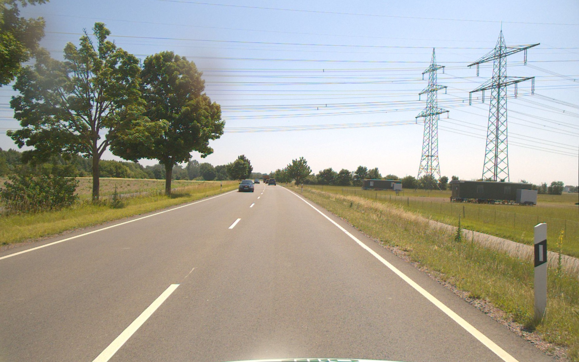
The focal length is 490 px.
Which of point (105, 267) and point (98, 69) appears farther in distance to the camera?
point (98, 69)

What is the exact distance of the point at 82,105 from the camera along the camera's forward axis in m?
22.0

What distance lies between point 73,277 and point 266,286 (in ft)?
9.85

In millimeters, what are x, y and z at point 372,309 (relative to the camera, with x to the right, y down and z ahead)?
(945, 1508, 5860)

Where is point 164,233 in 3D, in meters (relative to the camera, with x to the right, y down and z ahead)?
(-3.58, 1.45, 13.46)

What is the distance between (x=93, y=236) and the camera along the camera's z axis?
12330mm

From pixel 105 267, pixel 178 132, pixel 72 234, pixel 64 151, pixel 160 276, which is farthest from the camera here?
pixel 178 132

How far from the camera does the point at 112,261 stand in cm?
888

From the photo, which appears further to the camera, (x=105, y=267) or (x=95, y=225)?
(x=95, y=225)

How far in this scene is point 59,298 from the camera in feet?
20.1

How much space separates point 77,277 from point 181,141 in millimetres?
29400

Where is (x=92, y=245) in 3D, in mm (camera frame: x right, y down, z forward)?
(-4525, 1431, 10931)

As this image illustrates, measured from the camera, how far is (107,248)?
10384 mm

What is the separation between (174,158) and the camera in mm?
39665

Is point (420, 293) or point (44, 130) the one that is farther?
point (44, 130)

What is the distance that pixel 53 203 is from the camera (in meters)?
19.9

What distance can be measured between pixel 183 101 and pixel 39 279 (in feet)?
112

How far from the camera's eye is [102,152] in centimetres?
2419

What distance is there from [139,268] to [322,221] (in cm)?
1054

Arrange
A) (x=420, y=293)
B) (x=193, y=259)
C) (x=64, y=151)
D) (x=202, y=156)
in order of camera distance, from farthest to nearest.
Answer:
1. (x=202, y=156)
2. (x=64, y=151)
3. (x=193, y=259)
4. (x=420, y=293)

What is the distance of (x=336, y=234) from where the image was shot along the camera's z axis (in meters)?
13.8

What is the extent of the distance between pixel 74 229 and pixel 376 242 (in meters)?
8.75

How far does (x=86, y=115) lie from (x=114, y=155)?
19.0 metres
